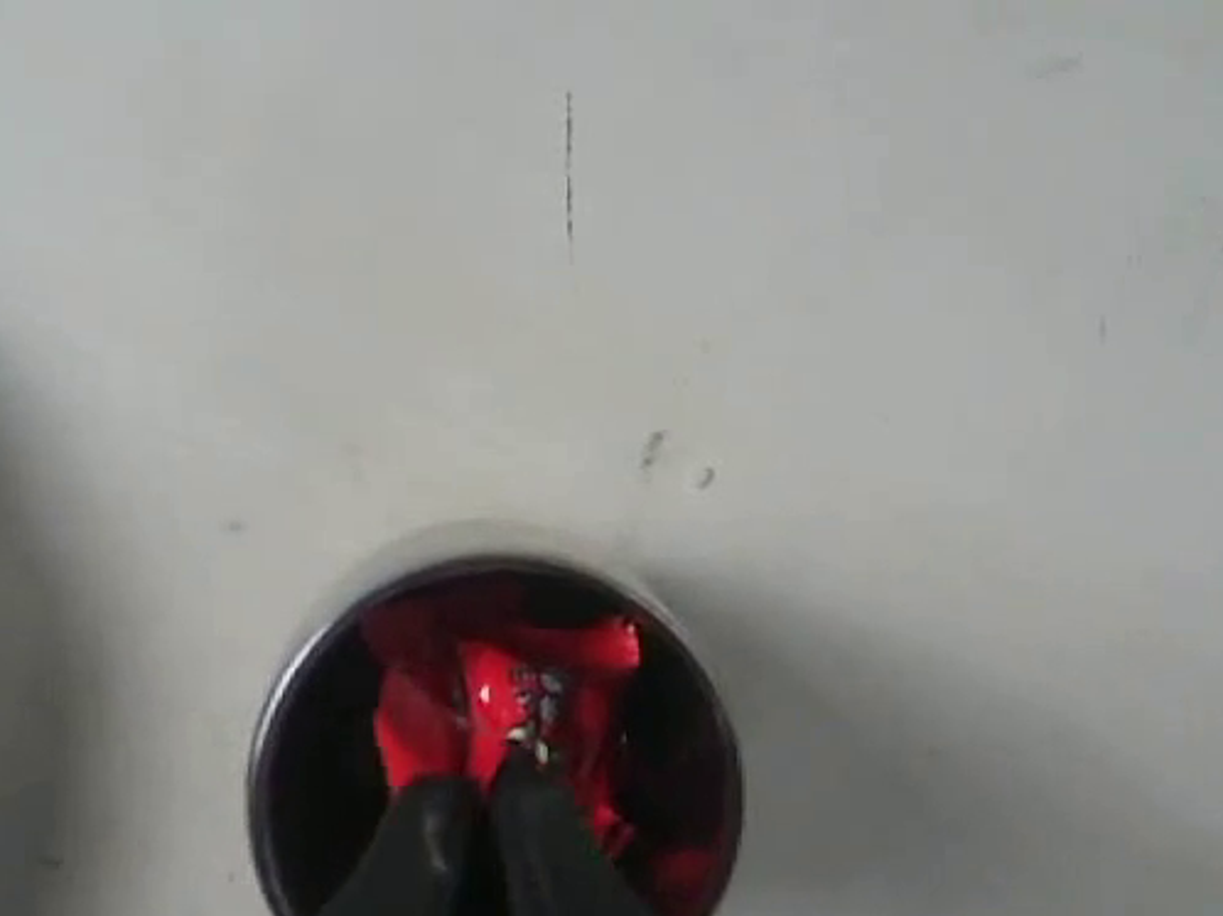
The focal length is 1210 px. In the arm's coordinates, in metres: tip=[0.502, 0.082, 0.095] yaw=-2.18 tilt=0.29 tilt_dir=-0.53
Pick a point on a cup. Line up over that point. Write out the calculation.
Cup: at (271, 737)
Going straight down, the gripper lands at: (494, 665)
Gap right in the picture ≈ -0.029 m
Gap up in the picture ≈ 0.002 m
Picture right, in the arm's axes = (cos(yaw), sin(yaw)) = (cos(-2.18), sin(-2.18)) = (-0.572, -0.820)
Picture up, in the arm's axes = (-sin(yaw), cos(yaw)) = (0.820, -0.572)
Move = gap right × picture right + gap up × picture up = -0.029 × (-0.572, -0.820) + 0.002 × (0.820, -0.572) = (0.018, 0.023) m
New position = tip + move = (0.502, 0.082) + (0.018, 0.023) = (0.520, 0.105) m
Length of the move = √(0.018² + 0.023²) = 0.029 m
Lined up before the move (within 0.02 m)? 0.029 ≥ 0.02, so no
